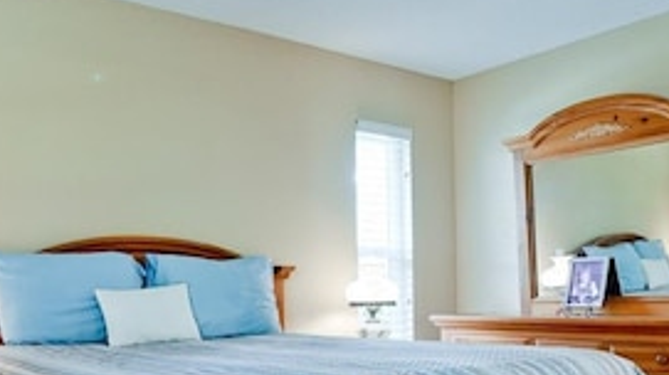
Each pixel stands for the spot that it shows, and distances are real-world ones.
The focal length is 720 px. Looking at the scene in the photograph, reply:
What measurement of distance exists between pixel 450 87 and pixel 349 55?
91 cm

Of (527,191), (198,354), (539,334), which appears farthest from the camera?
(527,191)

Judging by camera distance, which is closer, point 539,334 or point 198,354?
point 198,354

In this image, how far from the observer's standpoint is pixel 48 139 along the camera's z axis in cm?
335

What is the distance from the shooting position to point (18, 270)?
2.95m

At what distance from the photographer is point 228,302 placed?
3337 mm

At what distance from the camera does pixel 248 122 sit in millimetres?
4058

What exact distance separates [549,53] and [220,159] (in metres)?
2.08

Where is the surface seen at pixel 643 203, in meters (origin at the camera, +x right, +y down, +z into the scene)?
(1.63, 0.10, 3.89)

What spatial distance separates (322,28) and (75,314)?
2.06 meters

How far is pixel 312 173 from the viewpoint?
4.28 meters

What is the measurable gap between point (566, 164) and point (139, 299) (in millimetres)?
2619

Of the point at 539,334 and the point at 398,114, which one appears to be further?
the point at 398,114

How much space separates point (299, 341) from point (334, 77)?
2050 millimetres

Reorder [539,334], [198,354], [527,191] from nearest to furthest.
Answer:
[198,354] → [539,334] → [527,191]

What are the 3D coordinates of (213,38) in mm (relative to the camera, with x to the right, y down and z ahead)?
(-647, -772, 3984)

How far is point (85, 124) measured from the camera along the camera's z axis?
348 cm

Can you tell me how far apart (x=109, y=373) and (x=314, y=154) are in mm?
2506

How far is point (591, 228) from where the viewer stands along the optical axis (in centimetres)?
414

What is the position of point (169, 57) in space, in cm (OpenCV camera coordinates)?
(-85, -64, 380)

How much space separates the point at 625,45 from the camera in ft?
13.5

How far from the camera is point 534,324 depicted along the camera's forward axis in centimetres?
372

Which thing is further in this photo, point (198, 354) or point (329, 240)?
point (329, 240)
